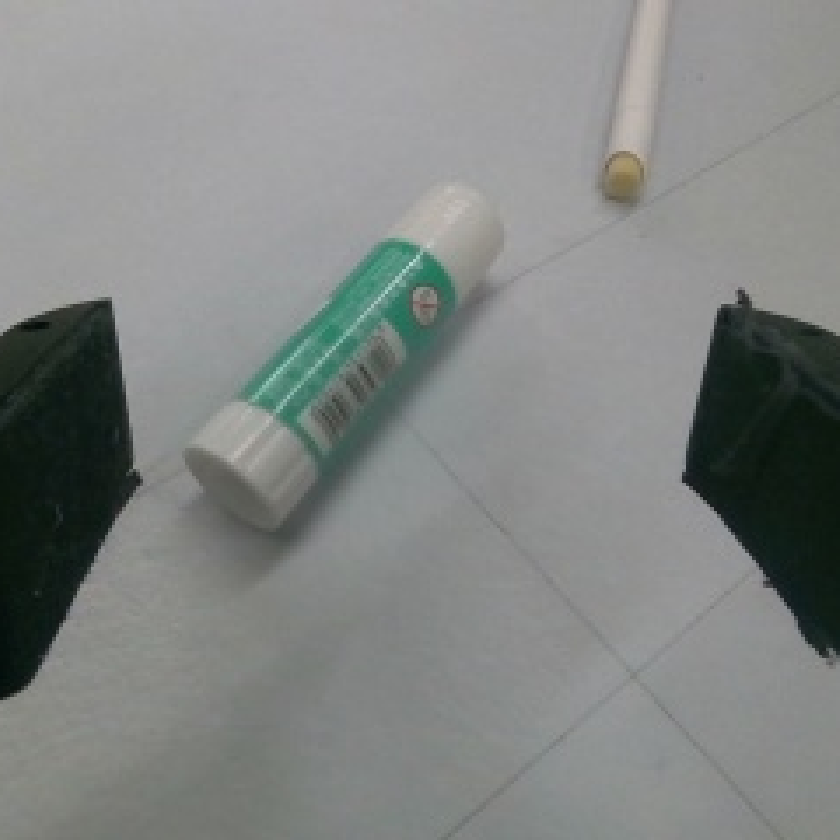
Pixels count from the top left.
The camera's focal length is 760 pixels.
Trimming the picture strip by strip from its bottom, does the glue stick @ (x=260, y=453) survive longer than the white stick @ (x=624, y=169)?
no

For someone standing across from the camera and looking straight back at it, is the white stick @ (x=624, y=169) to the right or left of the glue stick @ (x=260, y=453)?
left

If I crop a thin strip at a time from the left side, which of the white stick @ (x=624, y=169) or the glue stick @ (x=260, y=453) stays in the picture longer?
the white stick

